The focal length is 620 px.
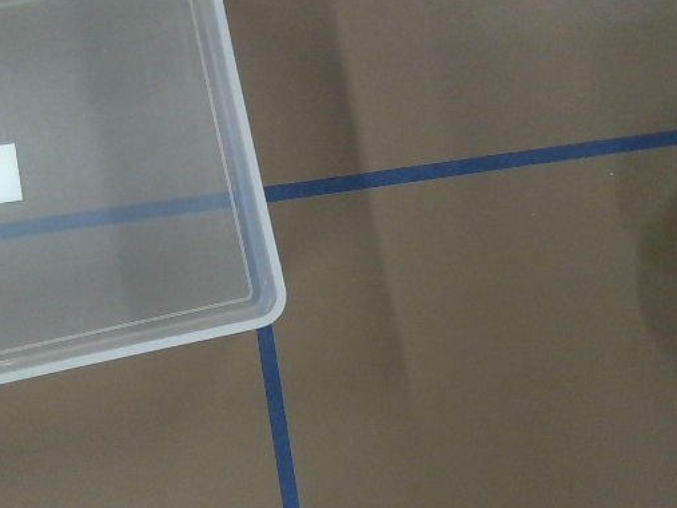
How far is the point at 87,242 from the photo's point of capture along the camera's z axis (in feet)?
1.252

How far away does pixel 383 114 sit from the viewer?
0.414m

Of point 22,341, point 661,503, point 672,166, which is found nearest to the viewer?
point 22,341

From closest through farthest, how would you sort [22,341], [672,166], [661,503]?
[22,341], [661,503], [672,166]

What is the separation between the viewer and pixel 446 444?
394 millimetres

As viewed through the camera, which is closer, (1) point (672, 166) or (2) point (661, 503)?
(2) point (661, 503)

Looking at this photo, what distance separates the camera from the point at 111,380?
0.374 metres

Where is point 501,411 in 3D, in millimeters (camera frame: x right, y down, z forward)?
(105, 101, 401)

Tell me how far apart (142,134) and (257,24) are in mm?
104

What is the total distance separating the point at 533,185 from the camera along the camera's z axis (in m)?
0.421

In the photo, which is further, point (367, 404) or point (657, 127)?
point (657, 127)

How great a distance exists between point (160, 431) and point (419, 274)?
0.624ft

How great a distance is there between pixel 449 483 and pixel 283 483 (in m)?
0.105

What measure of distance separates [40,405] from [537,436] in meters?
0.312

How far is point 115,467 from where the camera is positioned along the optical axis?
369 mm

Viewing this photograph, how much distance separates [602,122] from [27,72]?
378mm

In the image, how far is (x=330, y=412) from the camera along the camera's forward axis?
15.28 inches

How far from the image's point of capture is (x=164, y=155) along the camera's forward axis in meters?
0.393

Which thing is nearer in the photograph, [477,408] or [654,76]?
[477,408]

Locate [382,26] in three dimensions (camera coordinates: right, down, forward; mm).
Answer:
(29, -151, 420)

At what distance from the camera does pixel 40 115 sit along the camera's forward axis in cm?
38.7

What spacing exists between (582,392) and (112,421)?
0.985 ft

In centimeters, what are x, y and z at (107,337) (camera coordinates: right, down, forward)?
(-14.3, 5.2, 37.8)
